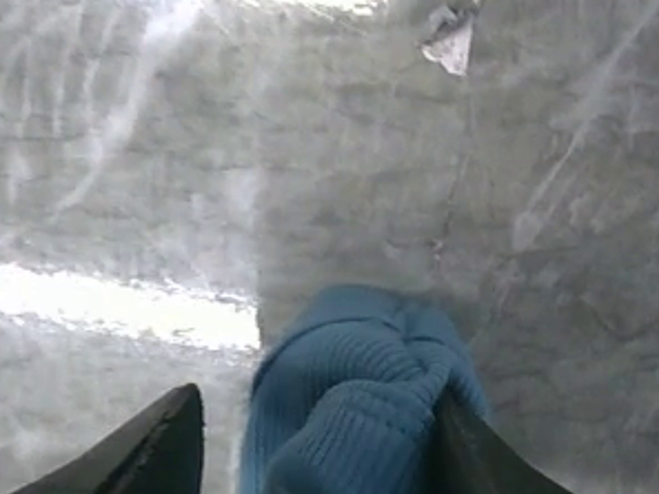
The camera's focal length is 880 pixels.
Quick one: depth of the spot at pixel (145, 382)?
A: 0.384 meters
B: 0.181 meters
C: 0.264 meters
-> B
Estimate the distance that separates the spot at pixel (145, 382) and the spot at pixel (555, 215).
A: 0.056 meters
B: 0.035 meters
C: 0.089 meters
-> C
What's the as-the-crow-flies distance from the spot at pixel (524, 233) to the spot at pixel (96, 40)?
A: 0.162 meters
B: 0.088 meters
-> B
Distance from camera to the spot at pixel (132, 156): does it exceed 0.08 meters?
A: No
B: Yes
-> B
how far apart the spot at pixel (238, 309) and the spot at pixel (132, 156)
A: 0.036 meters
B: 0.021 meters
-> A
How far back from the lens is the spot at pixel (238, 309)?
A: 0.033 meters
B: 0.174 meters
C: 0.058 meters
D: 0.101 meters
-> B
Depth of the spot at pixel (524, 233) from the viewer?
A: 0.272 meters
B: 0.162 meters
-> B
